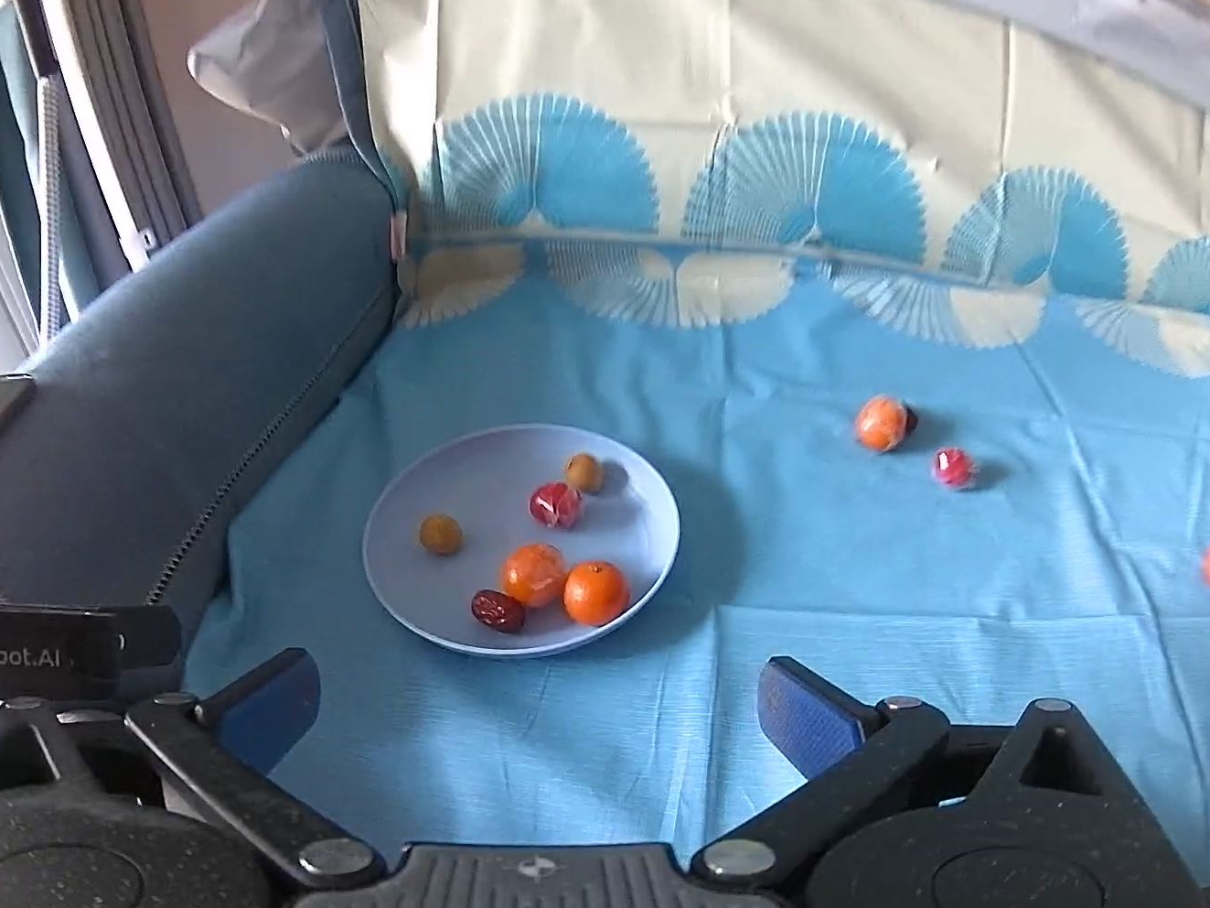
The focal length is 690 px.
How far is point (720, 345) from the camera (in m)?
0.597
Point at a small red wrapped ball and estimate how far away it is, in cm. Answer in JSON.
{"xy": [954, 467], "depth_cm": 42.2}
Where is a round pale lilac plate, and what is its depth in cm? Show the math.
Pixel: (410, 490)
Edge pixels: (362, 551), (681, 531)
Size in pixels = √((681 - 362)² + (551 - 531)²) = 320 px
Actual size ≈ 19.8 cm
Depth = focal length × actual size / size in pixels = 690 × 19.8 / 320 = 42.7 cm
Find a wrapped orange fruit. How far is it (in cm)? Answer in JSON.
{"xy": [883, 424], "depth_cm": 45.8}
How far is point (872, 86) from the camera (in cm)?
55.5
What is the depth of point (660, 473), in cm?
48.9
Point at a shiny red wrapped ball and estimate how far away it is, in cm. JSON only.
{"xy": [556, 503], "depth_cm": 43.6}
